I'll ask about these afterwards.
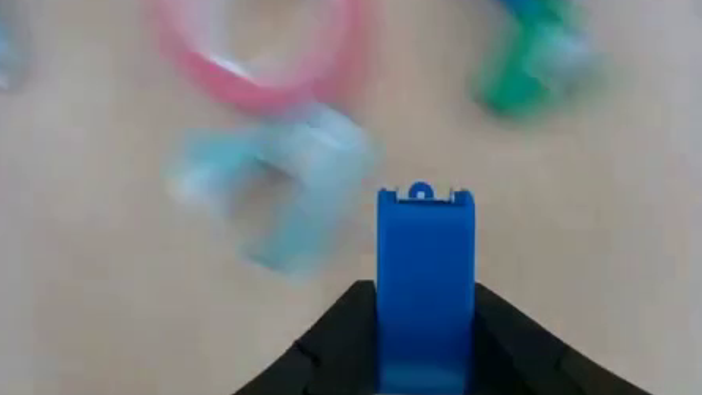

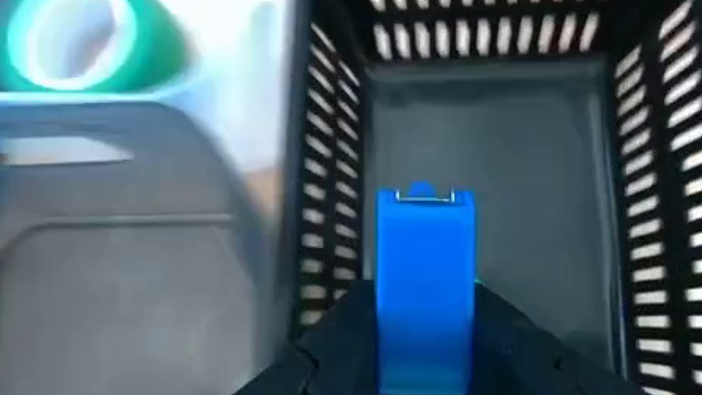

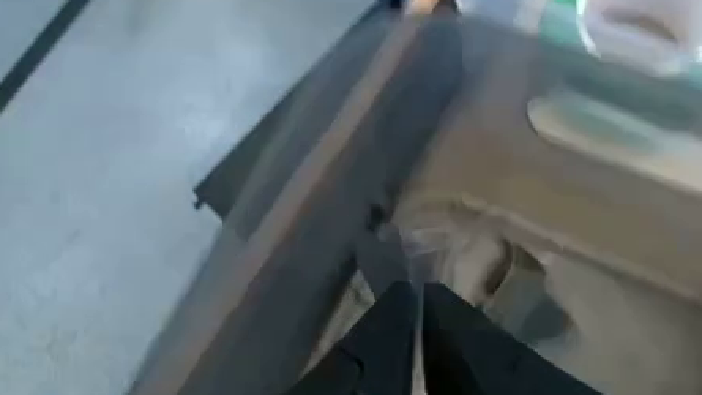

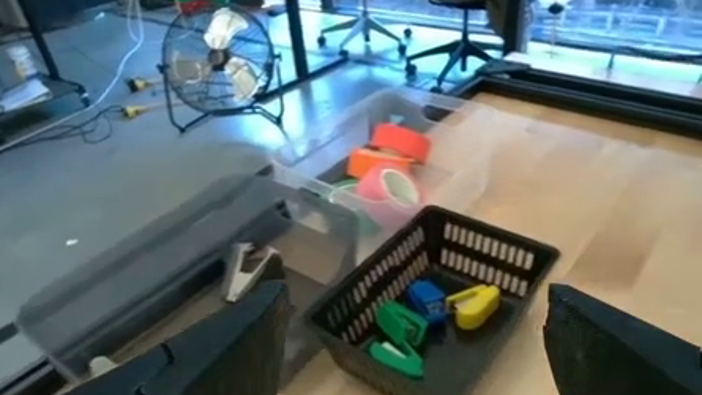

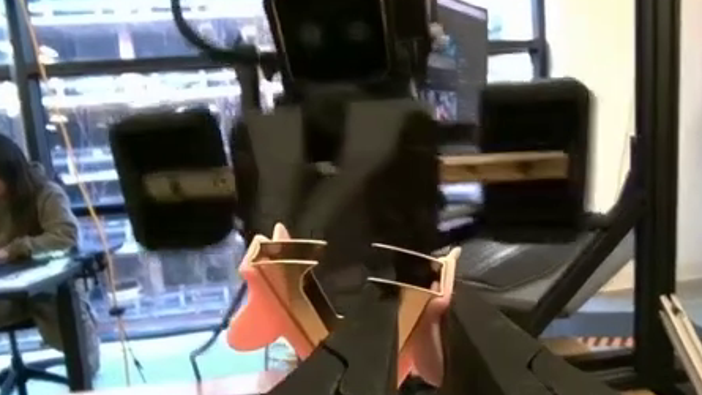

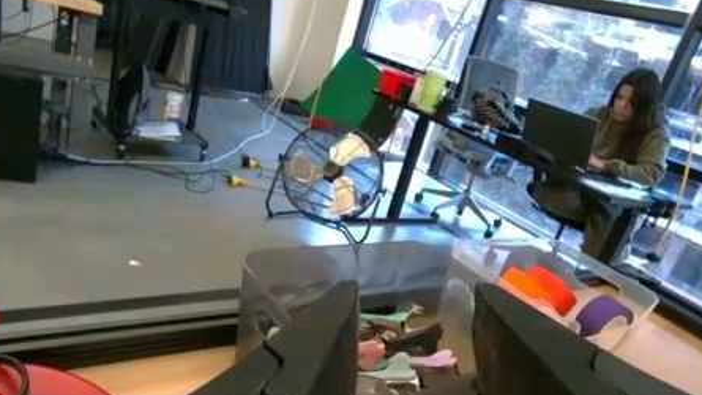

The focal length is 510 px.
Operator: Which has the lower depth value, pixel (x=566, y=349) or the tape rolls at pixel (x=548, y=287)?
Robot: pixel (x=566, y=349)
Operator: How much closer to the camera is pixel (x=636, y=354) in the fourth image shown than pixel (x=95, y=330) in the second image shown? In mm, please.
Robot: 111
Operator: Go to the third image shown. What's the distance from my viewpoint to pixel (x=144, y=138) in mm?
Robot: 1259
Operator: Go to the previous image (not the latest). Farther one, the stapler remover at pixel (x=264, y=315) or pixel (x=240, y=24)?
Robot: pixel (x=240, y=24)
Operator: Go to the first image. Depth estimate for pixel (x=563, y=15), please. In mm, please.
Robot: 166
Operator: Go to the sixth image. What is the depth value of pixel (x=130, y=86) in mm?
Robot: 3087
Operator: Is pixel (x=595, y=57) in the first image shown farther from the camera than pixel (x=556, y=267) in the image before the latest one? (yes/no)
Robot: no
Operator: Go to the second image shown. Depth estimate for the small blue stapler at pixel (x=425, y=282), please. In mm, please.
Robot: 90
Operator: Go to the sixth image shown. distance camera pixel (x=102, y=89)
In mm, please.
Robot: 3159
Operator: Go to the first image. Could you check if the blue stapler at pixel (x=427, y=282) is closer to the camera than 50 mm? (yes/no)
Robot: no
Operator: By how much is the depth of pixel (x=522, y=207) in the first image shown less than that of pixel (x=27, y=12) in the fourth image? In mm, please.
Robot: 3082
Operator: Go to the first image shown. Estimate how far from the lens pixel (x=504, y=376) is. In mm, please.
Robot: 74
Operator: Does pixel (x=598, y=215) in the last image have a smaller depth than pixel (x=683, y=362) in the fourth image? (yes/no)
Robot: no
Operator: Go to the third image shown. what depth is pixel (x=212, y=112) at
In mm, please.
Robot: 1250
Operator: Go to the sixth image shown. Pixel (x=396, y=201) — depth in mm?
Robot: 3316
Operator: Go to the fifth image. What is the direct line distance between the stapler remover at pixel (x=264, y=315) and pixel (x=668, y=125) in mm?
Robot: 562
